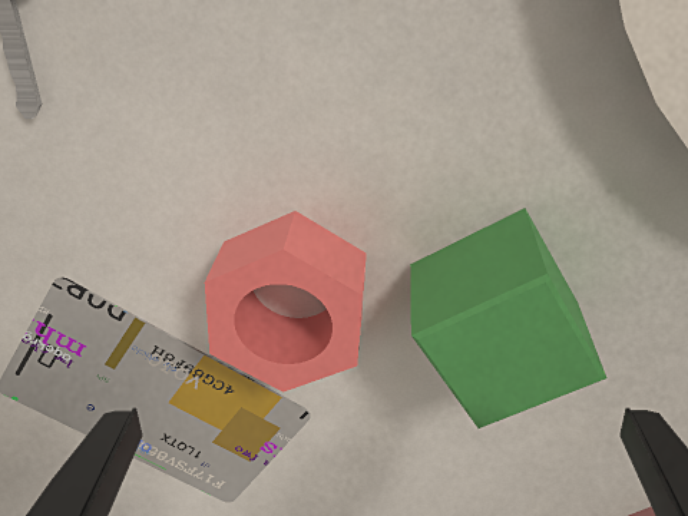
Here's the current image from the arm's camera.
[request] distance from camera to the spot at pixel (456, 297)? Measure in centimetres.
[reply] roughly 15.4 cm
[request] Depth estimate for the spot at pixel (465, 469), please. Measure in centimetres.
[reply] roughly 21.9 cm
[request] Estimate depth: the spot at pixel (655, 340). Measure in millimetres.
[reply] roughly 187 mm
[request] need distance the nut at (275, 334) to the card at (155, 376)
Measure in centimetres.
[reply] roughly 4.7 cm
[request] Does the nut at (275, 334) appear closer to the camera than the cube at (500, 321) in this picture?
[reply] no
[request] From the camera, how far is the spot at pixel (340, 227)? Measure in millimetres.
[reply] roughly 177 mm
